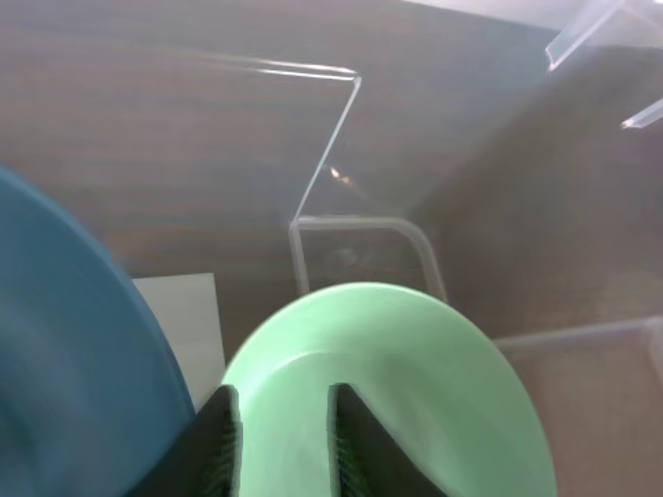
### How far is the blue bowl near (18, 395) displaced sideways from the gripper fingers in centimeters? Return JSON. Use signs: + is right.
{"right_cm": -8.3}

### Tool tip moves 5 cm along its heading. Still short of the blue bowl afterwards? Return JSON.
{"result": false}

